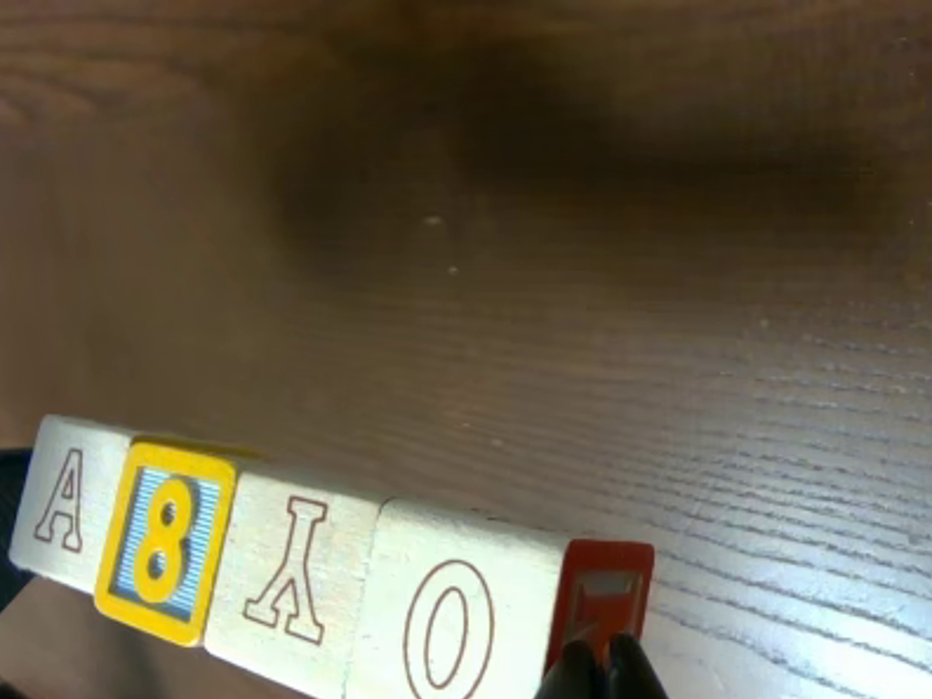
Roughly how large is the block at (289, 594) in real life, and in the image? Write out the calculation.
True size ≈ 3.1 cm
Opposite edges: (273, 678), (312, 479)
Apparent size = sqrt((312 - 273)^2 + (678 - 479)^2) = 203 px
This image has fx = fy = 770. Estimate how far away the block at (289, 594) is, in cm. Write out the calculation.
Depth = focal length * true size / apparent size = 770 * 3.1 / 203 = 11.8 cm
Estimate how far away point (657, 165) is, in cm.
20.4
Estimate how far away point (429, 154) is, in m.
0.246
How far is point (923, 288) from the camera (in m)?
0.173
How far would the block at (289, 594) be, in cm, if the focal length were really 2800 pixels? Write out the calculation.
Depth = focal length * true size / apparent size = 2800 * 3.1 / 203 = 42.8 cm
